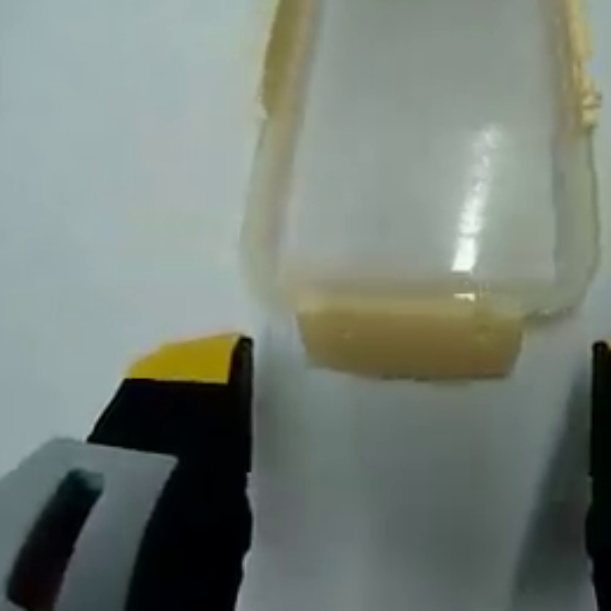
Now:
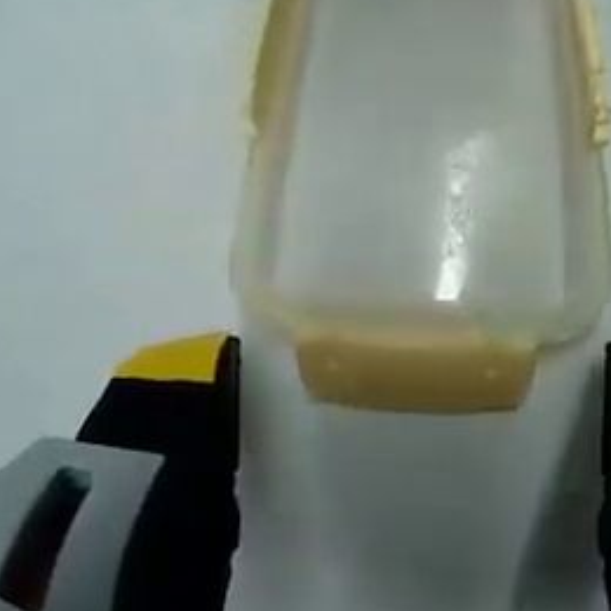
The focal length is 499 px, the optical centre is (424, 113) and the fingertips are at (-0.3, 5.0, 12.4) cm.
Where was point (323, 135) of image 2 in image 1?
[331, 123]
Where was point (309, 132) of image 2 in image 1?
[317, 118]
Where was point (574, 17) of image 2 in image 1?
[566, 7]
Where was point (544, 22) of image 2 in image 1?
[541, 14]
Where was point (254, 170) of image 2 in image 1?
[264, 151]
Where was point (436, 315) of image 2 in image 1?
[432, 286]
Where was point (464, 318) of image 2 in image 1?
[457, 289]
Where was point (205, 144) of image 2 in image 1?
[218, 131]
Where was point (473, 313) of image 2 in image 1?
[466, 285]
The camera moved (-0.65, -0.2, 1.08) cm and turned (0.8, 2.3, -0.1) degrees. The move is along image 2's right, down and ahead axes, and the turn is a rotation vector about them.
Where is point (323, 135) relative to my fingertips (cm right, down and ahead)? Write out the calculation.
In image 1: (331, 123)
Lens distortion: small
Without the rotation = (331, 123) rotated by (-0.8, -2.3, 0.1) degrees = (310, 130)
Disparity in x = 310 - 323 = -13 px
Pixels from centre = 310 - 424 = -114 px
Depth = (focal length × move right - pixels from centre × move ahead) / disparity = (499 × (-0.65) - (-114) × 1.08) / (-13) = (-324.35 - (-123.12)) / (-13) = -201.23 / (-13) = 15.5 cm
Right of the camera = (x - centre x) × depth / focal length = (323 - 424) × 15.5 / 499 = -3.1 cm
Down from the camera = (y - centre y) × depth / focal length = (135 - 113) × 15.5 / 499 = 0.7 cm
Offset = (right, down, depth) - fingertips = (-3.1, 0.7, 15.5) - (-0.3, 5.0, 12.4) = (-2.8, -4.3, 3.1) cm
Would closing now pinch that exact spot? no
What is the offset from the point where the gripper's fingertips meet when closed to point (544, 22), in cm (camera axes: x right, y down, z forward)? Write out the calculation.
In image 1: (541, 14)
Lens distortion: small
Without the rotation = (541, 14) rotated by (-0.8, -2.3, 0.1) degrees = (520, 22)
Disparity in x = 520 - 544 = -24 px
Pixels from centre = 520 - 424 = 96 px
Depth = (focal length × move right - pixels from centre × move ahead) / disparity = (499 × (-0.65) - 96 × 1.08) / (-24) = (-324.35 - 103.68) / (-24) = -428.03 / (-24) = 17.8 cm
Right of the camera ≈ 4.4 cm
Down from the camera ≈ -3.4 cm
Offset = (right, down, depth) - fingertips = (4.4, -3.4, 17.8) - (-0.3, 5.0, 12.4) = (4.7, -8.4, 5.4) cm
Would closing now pinch that exact spot? no
